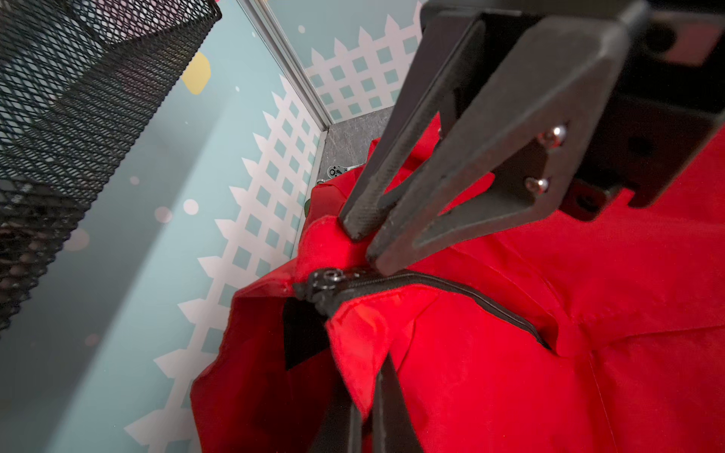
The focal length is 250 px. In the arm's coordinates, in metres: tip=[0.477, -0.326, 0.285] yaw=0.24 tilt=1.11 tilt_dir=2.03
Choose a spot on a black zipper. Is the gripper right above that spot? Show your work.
Black zipper: at (333, 287)
Going straight down, the gripper lands at: (366, 363)
Offset right in the picture ≈ 0.004 m
Offset up in the picture ≈ 0.017 m
Picture right, in the arm's axes = (cos(yaw), sin(yaw)) = (cos(0.24), sin(0.24)) = (0.971, 0.238)
Picture up, in the arm's axes = (-sin(yaw), cos(yaw)) = (-0.238, 0.971)
Move = offset right × picture right + offset up × picture up = 0.004 × (0.971, 0.238) + 0.017 × (-0.238, 0.971) = (0.000, 0.017) m
Goal = tip + move = (0.477, -0.326) + (0.000, 0.017) = (0.477, -0.309) m
Length of the move = √(0.000² + 0.017²) = 0.017 m
Lined up (within 0.02 m)? 0.017 < 0.02, so yes
